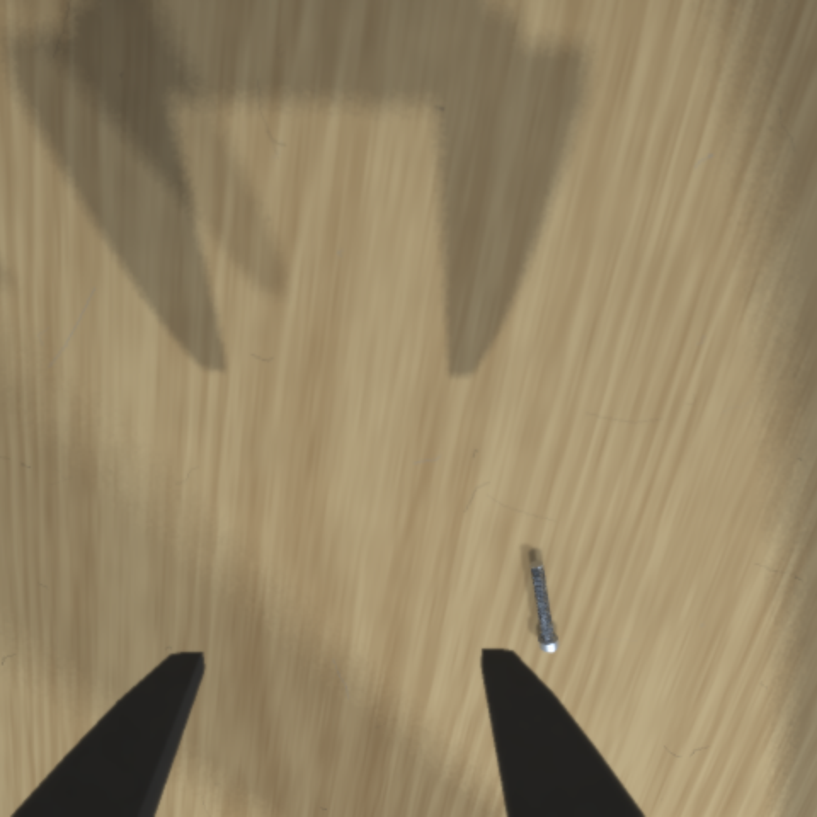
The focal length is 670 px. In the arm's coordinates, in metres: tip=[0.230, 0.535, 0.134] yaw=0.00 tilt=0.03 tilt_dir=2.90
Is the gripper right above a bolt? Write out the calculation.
Bolt: at (543, 608)
Spot straight below the gripper: (361, 513)
Gap right in the picture: about 0.054 m
Gap up in the picture: about -0.030 m
Picture right, in the arm's axes = (cos(yaw), sin(yaw)) = (cos(0.00), sin(0.00)) = (1.000, 0.000)
Picture up, in the arm's axes = (-sin(yaw), cos(yaw)) = (0.000, 1.000)
Move = gap right * picture right + gap up * picture up = 0.054 * (1.000, 0.000) + (-0.030) * (0.000, 1.000) = (0.054, -0.030) m
Goal = tip + move = (0.230, 0.535) + (0.054, -0.030) = (0.284, 0.505) m
Distance to move = sqrt(0.054^2 + (-0.030)^2) = 0.062 m
Lined up (within 0.02 m)? 0.062 >= 0.02, so no
